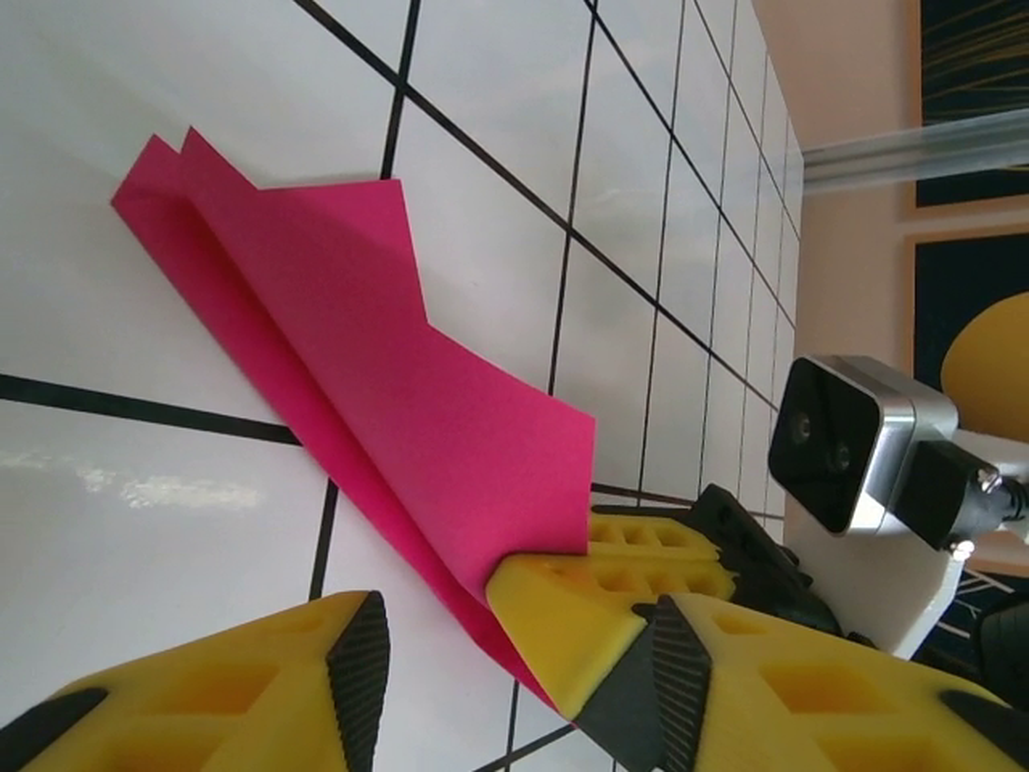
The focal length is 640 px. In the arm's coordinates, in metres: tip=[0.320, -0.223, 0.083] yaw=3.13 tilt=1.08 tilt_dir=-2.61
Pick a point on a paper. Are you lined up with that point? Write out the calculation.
Paper: at (462, 462)
Spot straight below the gripper: (223, 555)
Offset right in the picture ≈ 0.041 m
Offset up in the picture ≈ 0.017 m
Picture right, in the arm's axes = (cos(yaw), sin(yaw)) = (cos(3.13), sin(3.13)) = (-1.000, 0.012)
Picture up, in the arm's axes = (-sin(yaw), cos(yaw)) = (-0.012, -1.000)
Move = offset right × picture right + offset up × picture up = 0.041 × (-1.000, 0.012) + 0.017 × (-0.012, -1.000) = (-0.041, -0.017) m
Target = tip + move = (0.320, -0.223) + (-0.041, -0.017) = (0.279, -0.240) m
Distance to move = √((-0.041)² + (-0.017)²) = 0.044 m
Lined up (within 0.02 m)? 0.044 ≥ 0.02, so no
